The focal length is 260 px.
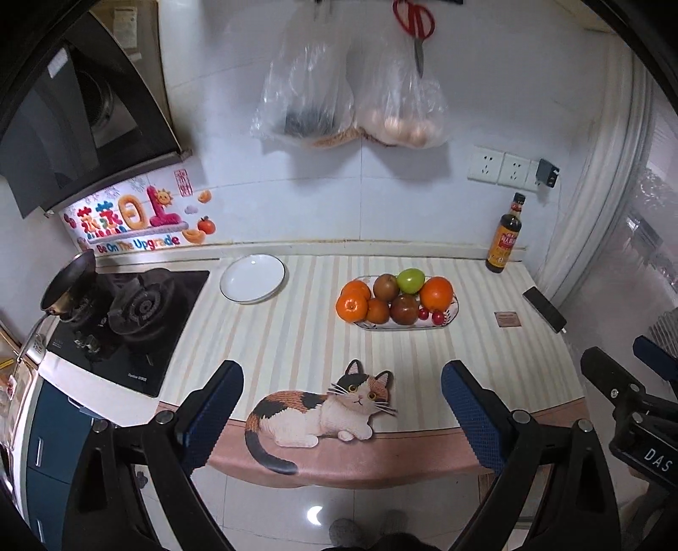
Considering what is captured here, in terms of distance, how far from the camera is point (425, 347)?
52.0cm

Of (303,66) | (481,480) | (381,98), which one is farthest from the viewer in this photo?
(481,480)

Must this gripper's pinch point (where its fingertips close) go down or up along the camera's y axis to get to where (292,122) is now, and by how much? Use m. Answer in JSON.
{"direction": "up", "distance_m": 0.316}

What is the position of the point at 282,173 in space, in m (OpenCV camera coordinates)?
(-0.139, -0.272, 0.566)

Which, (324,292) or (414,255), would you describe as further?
(414,255)

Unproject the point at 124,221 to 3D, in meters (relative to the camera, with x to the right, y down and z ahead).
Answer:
(-0.735, -0.227, 0.633)

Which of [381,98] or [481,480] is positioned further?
[481,480]

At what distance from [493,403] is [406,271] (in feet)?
1.579

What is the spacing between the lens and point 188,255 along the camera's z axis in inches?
28.76

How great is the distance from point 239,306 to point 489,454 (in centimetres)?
62.2

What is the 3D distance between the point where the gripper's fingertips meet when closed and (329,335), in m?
0.424

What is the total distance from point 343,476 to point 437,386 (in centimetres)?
24.4

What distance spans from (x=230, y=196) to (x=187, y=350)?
1.315ft

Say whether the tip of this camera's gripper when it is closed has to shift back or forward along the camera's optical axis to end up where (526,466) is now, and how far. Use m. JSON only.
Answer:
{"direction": "back", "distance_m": 0.086}

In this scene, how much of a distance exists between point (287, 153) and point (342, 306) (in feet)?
1.194

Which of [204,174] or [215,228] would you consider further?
[215,228]

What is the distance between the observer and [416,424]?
407 mm

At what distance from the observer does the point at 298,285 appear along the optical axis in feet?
2.146

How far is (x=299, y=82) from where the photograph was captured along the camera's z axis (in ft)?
1.050

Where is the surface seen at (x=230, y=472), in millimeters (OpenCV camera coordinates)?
(-211, 351, 371)

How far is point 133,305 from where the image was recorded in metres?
0.575

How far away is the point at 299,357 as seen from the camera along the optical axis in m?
0.513

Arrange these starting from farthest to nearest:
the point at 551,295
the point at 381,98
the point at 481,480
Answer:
the point at 481,480 > the point at 551,295 > the point at 381,98

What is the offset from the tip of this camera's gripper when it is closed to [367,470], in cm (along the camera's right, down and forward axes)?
(4.4, 26.8, 22.3)

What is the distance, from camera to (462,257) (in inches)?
28.15

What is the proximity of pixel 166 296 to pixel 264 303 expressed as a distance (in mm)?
289

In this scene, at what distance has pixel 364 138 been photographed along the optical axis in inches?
19.62
